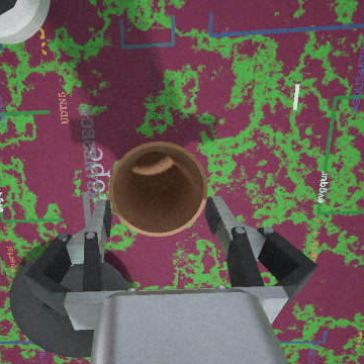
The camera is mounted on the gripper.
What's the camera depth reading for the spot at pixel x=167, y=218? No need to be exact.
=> 8 inches.
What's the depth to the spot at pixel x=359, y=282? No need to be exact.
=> 12 inches.
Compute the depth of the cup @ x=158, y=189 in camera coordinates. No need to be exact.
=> 10 inches.
